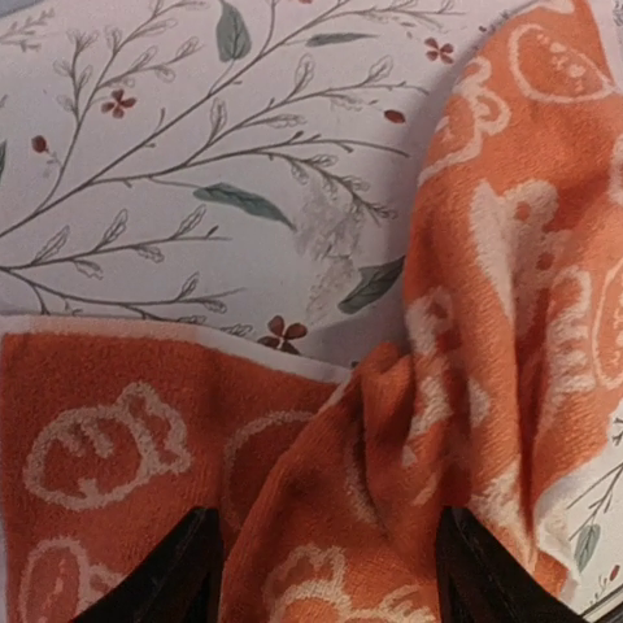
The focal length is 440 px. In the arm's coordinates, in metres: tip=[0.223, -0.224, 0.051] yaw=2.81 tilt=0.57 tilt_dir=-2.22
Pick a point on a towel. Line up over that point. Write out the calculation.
Towel: at (114, 425)
Where the gripper would land: (311, 492)
Error right in the picture ≈ -0.061 m
Error up in the picture ≈ 0.017 m
Picture right, in the arm's axes = (cos(yaw), sin(yaw)) = (cos(2.81), sin(2.81)) = (-0.946, 0.326)
Picture up, in the arm's axes = (-sin(yaw), cos(yaw)) = (-0.326, -0.946)
Move = error right × picture right + error up × picture up = -0.061 × (-0.946, 0.326) + 0.017 × (-0.326, -0.946) = (0.052, -0.036) m
Target = tip + move = (0.223, -0.224) + (0.052, -0.036) = (0.275, -0.260) m
Distance to move = √(0.052² + (-0.036)²) = 0.063 m
Lined up to begin with (within 0.02 m)? 0.063 ≥ 0.02, so no
